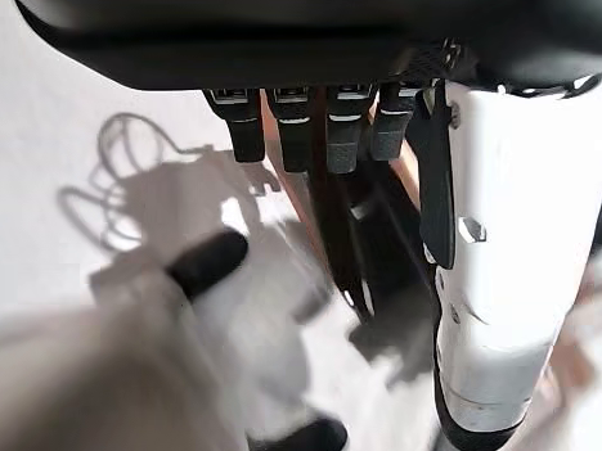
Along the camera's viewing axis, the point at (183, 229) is 0.545 m out.
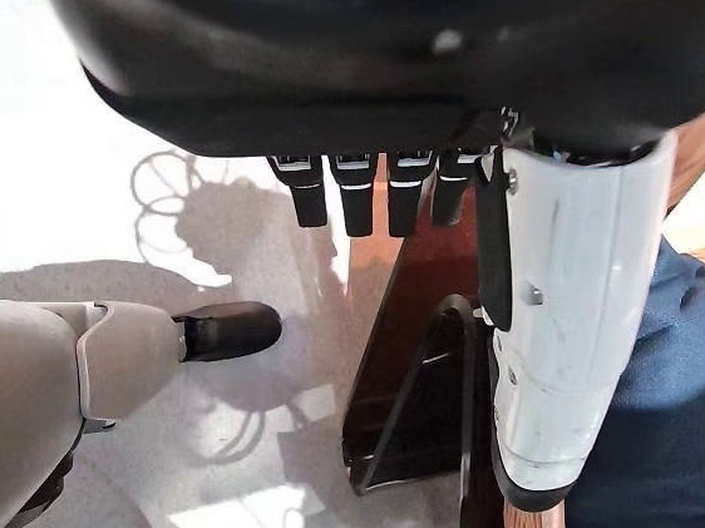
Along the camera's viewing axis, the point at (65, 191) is 0.438 m out.
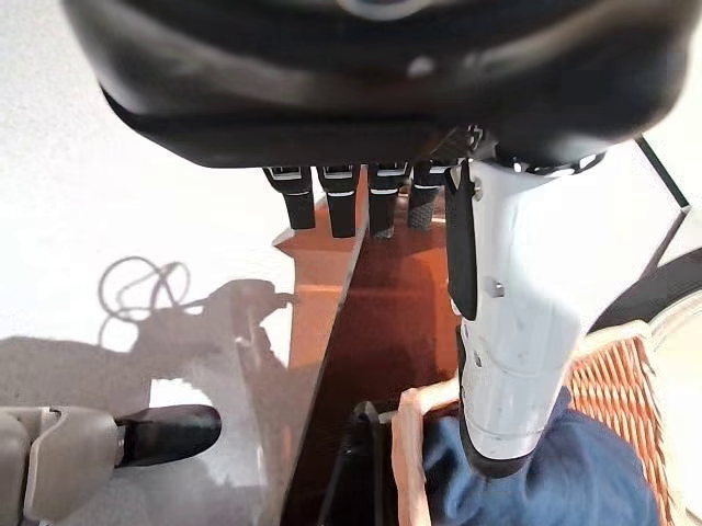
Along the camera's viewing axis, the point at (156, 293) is 0.467 m out.
